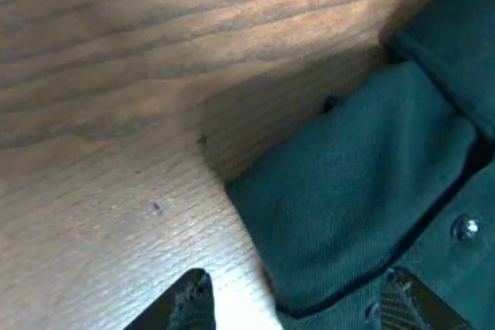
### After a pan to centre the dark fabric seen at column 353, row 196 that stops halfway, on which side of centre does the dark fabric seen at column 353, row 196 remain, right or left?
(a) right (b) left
a

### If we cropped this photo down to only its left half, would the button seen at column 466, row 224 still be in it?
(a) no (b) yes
a

